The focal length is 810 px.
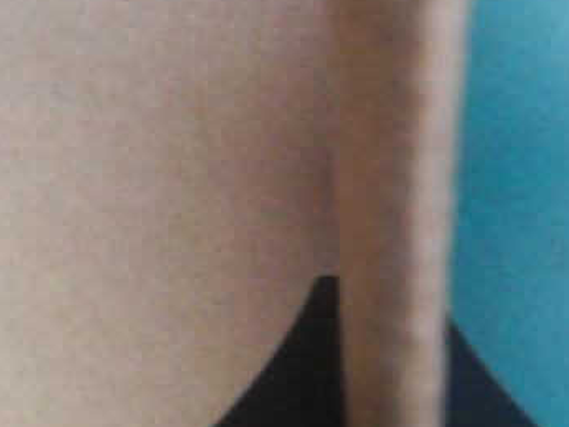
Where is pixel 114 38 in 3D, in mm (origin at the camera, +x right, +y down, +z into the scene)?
(-31, -32, 150)

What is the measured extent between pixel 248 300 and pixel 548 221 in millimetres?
60

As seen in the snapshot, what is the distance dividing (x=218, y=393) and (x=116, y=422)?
2.4 cm

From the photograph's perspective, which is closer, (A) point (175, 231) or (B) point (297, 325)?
(B) point (297, 325)

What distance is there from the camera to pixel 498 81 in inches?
5.66

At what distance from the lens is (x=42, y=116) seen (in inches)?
6.25

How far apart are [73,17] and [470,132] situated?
7.6cm

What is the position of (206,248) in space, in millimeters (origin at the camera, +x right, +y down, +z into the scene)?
(-15, 6, 161)

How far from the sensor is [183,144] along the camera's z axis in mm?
154

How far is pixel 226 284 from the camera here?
0.536ft

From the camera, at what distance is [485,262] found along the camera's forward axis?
0.515 ft

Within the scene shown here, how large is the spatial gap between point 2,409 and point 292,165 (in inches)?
3.33

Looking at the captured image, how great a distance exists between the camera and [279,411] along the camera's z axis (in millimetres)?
85

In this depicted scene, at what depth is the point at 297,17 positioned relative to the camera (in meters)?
0.142

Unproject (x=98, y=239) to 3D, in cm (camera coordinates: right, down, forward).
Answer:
(-3.6, 0.5, 16.6)

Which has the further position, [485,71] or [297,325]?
[485,71]

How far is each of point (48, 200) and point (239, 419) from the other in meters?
0.093

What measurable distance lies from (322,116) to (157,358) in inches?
2.42

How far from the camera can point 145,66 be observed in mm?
150

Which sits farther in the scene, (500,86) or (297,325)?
(500,86)

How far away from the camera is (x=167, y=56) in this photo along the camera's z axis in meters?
0.149
